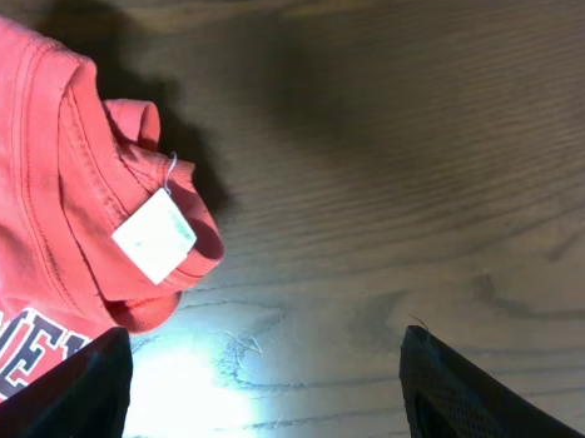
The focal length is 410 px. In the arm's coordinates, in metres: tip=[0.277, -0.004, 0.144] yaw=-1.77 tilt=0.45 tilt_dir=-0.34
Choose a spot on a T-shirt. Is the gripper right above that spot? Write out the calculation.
T-shirt: at (21, 164)
Going straight down, the gripper lands at: (248, 272)
Error right in the image ~ -0.106 m
Error up in the image ~ 0.058 m
Image right, in the arm's axes = (cos(yaw), sin(yaw)) = (cos(-1.77), sin(-1.77)) = (-0.198, -0.980)
Image up, in the arm's axes = (-sin(yaw), cos(yaw)) = (0.980, -0.198)
Move = error right * image right + error up * image up = -0.106 * (-0.198, -0.980) + 0.058 * (0.980, -0.198) = (0.078, 0.092) m
Goal = tip + move = (0.277, -0.004) + (0.078, 0.092) = (0.355, 0.088) m
Length of the move = sqrt(0.078**2 + 0.092**2) = 0.121 m
Lined up (within 0.02 m)? 0.121 >= 0.02, so no
